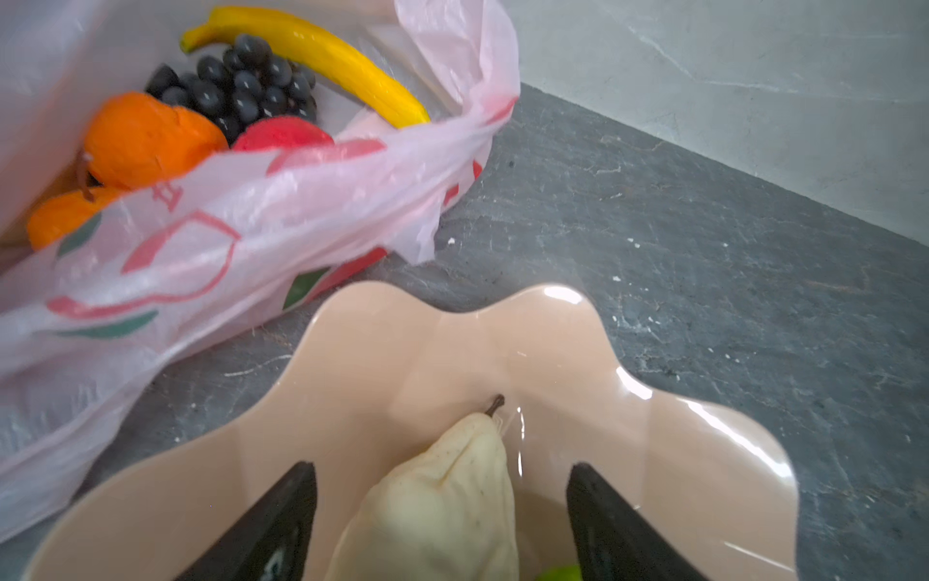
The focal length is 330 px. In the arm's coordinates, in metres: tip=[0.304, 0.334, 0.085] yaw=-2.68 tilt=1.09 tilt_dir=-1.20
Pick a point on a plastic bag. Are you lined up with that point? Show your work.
Plastic bag: at (191, 261)
Where the gripper would land if lowered straight down: (431, 484)
Offset right in the picture: about -0.090 m
Offset up in the picture: about 0.062 m
Picture right, in the arm's axes = (cos(yaw), sin(yaw)) = (cos(-2.68), sin(-2.68)) = (-0.895, -0.445)
Picture up, in the arm's axes = (-sin(yaw), cos(yaw)) = (0.445, -0.895)
Move = offset right * picture right + offset up * picture up = -0.090 * (-0.895, -0.445) + 0.062 * (0.445, -0.895) = (0.108, -0.015) m
Goal = tip + move = (0.304, 0.334) + (0.108, -0.015) = (0.412, 0.319) m
Length of the move = sqrt(0.108^2 + (-0.015)^2) = 0.109 m
Lined up (within 0.02 m)? 0.109 >= 0.02, so no
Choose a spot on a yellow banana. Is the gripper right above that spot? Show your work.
Yellow banana: at (298, 39)
Where the gripper would land if lowered straight down: (431, 484)
Offset right in the picture: about -0.102 m
Offset up in the picture: about 0.257 m
Picture right, in the arm's axes = (cos(yaw), sin(yaw)) = (cos(-2.68), sin(-2.68)) = (-0.895, -0.445)
Picture up, in the arm's axes = (-sin(yaw), cos(yaw)) = (0.445, -0.895)
Move = offset right * picture right + offset up * picture up = -0.102 * (-0.895, -0.445) + 0.257 * (0.445, -0.895) = (0.206, -0.185) m
Goal = tip + move = (0.304, 0.334) + (0.206, -0.185) = (0.510, 0.149) m
Length of the move = sqrt(0.206^2 + (-0.185)^2) = 0.277 m
Lined up (within 0.02 m)? 0.277 >= 0.02, so no
